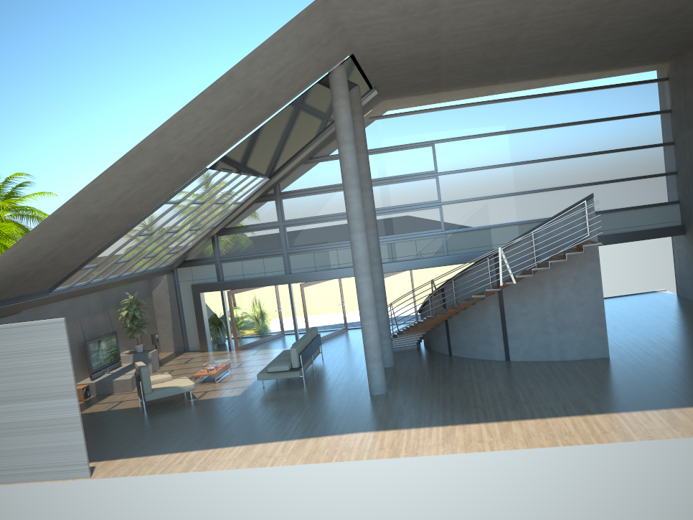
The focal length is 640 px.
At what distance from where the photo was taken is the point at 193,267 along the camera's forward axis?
21.3 metres

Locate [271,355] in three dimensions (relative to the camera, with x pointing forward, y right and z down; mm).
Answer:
(19124, -2255, 2870)

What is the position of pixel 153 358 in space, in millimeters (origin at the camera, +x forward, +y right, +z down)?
(18965, -5743, 2931)

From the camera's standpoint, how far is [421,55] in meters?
14.0

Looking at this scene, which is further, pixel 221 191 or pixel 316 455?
pixel 221 191

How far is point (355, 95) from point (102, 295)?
31.5 ft

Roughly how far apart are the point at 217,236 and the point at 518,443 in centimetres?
1344

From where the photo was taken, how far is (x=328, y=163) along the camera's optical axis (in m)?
19.6

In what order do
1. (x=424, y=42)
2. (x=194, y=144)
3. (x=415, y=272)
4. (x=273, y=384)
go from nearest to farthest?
(x=194, y=144)
(x=424, y=42)
(x=273, y=384)
(x=415, y=272)

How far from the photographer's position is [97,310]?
60.4 feet

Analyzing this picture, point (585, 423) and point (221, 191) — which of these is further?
point (221, 191)

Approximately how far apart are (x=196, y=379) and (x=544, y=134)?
12.3m

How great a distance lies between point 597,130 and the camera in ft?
63.0

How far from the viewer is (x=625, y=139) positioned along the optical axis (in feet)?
63.1

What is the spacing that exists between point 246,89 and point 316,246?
932cm

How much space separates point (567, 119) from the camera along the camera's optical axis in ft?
62.9

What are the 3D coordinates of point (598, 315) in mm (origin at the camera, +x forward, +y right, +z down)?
(13975, 5547, 1231)

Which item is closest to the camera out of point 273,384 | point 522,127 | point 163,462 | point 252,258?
point 163,462

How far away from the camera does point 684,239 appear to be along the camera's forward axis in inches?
758

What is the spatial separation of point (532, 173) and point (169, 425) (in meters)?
12.6

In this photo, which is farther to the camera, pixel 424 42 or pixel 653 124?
pixel 653 124

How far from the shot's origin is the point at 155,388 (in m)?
14.9

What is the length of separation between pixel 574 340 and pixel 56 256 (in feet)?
36.3
